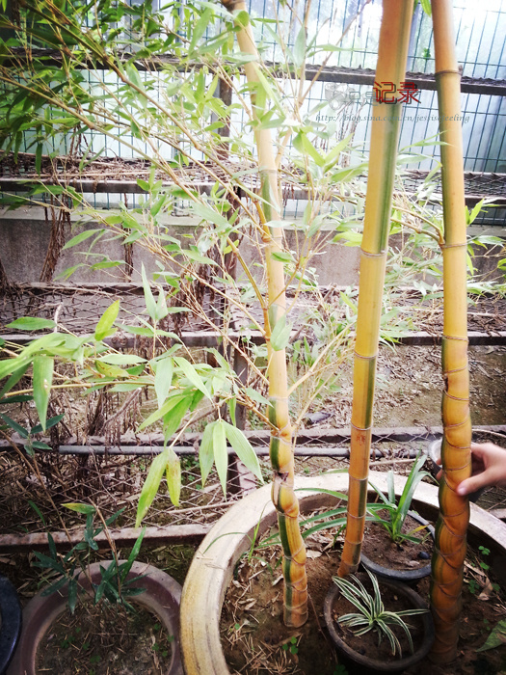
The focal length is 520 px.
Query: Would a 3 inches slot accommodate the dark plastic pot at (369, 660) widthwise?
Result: Nope
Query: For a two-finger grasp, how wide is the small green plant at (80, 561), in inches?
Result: 7.7 inches
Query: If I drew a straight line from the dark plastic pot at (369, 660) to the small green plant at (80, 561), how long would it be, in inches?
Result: 21.2 inches
